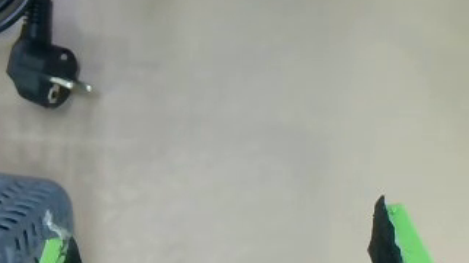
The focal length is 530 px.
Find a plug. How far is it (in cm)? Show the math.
Pixel: (42, 71)
Endpoints: (27, 38), (60, 103)
Size in pixels = √((60 − 27)² + (103 − 38)²) = 73 px
Real size ≈ 4.4 cm
Depth = focal length × real size / size in pixels = 530 × 4.4 / 73 = 31.9 cm
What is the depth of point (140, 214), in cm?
33.2
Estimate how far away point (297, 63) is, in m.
0.318
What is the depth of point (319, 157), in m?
0.326
